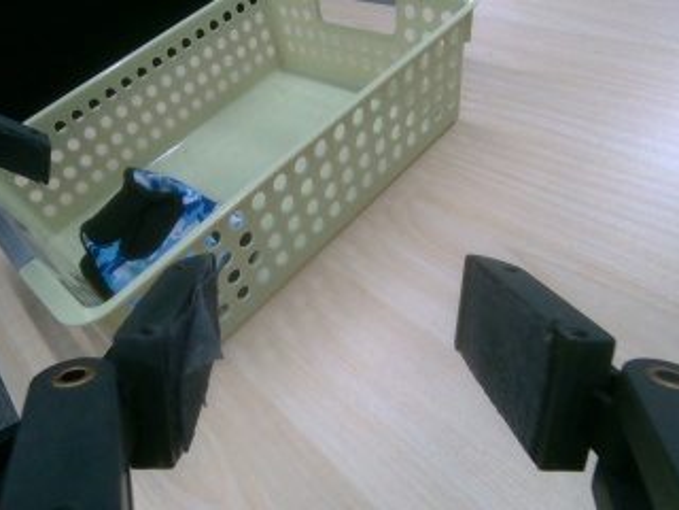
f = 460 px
Distance (the pale yellow perforated basket at (378, 96), point (527, 64)): 176 mm
the pale yellow perforated basket at (378, 96) observed depth: 253 mm
deeper of point (440, 464) and point (656, 79): Point (656, 79)
point (149, 404) z-depth: 65 mm
point-to-point distance point (64, 130)–point (656, 79): 418 mm
